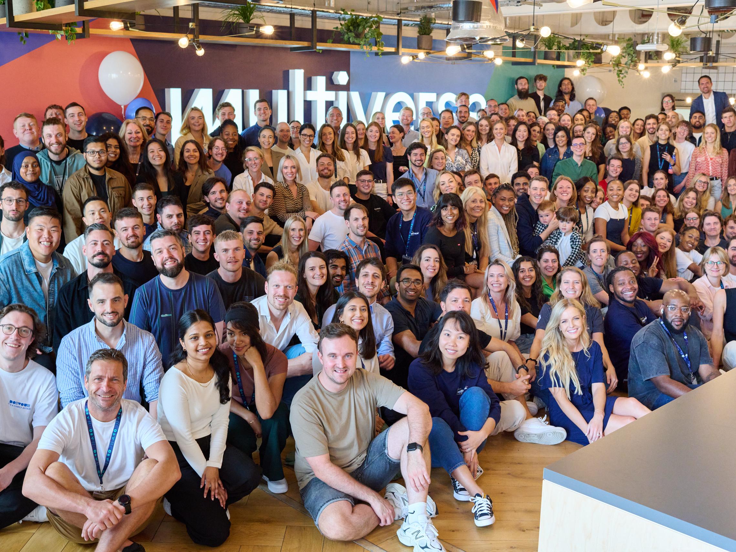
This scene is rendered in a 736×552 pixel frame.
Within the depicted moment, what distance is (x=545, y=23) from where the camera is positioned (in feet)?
41.5

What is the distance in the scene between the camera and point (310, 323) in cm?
406

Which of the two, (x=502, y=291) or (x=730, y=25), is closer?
(x=502, y=291)

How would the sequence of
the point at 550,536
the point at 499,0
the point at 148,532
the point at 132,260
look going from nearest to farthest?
1. the point at 550,536
2. the point at 148,532
3. the point at 132,260
4. the point at 499,0

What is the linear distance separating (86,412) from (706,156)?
7.55m

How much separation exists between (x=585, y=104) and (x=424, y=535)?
9.37m

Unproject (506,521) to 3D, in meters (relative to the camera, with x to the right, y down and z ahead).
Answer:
(0.62, 1.10, 3.30)

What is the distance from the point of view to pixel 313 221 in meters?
6.09

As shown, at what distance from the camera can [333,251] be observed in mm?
4804

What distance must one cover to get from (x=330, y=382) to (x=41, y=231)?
1761 mm

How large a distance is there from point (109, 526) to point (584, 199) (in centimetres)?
517

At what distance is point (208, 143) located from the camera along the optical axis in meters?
6.70

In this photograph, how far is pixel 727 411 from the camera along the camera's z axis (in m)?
1.72

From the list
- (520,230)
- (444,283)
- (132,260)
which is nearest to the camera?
(132,260)

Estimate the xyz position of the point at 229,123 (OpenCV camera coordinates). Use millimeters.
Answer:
(-1248, -1372, 6630)

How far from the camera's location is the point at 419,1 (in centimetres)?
1047

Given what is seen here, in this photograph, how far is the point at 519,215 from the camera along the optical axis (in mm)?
6117

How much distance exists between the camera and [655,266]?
236 inches

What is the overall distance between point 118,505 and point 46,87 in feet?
19.9

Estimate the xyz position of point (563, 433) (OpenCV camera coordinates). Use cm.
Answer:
(110, 89, 411)

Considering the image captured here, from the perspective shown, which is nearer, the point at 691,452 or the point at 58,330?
the point at 691,452

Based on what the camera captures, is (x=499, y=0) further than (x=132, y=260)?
Yes

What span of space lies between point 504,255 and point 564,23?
27.6 feet
